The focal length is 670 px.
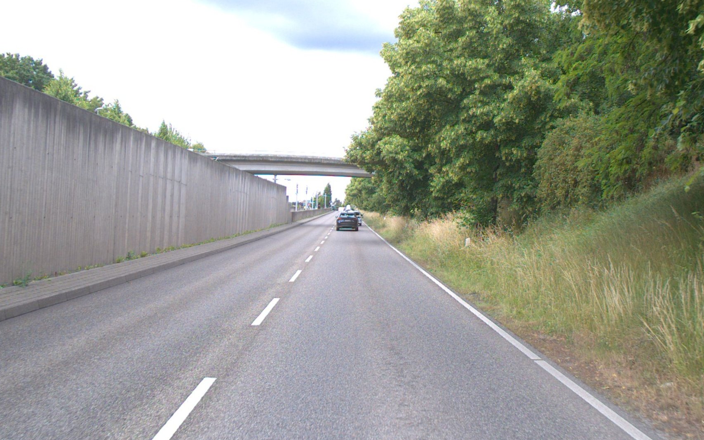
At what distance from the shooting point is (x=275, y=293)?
12.9 meters

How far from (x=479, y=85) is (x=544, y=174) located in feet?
11.2

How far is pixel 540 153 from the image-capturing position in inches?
703

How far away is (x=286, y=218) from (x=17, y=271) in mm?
50353

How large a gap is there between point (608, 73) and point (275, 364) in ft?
26.9

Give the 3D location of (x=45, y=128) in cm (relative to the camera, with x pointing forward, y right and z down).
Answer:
(1254, -572, -162)

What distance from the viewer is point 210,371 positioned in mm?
6581

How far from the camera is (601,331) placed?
8598 millimetres

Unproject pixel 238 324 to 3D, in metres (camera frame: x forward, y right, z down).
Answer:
(9.36, -1.58, 1.38)

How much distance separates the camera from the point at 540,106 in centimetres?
1841

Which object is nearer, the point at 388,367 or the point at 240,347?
the point at 388,367

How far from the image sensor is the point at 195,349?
7606 mm

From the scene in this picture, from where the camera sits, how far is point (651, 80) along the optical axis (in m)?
8.10

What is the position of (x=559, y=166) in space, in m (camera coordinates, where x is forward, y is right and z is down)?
(16.90, 5.32, -1.31)

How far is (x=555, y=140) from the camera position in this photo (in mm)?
17202

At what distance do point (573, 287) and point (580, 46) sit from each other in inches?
150

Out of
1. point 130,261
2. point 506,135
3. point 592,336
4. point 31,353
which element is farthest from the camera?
point 506,135

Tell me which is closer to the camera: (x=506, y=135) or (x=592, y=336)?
(x=592, y=336)

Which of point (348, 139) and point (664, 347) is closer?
point (664, 347)

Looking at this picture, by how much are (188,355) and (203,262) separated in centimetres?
1292

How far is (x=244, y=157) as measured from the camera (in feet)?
212

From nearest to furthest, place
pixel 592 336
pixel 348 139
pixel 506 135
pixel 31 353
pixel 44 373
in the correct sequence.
pixel 44 373 < pixel 31 353 < pixel 592 336 < pixel 506 135 < pixel 348 139

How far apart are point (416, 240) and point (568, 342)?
21314mm
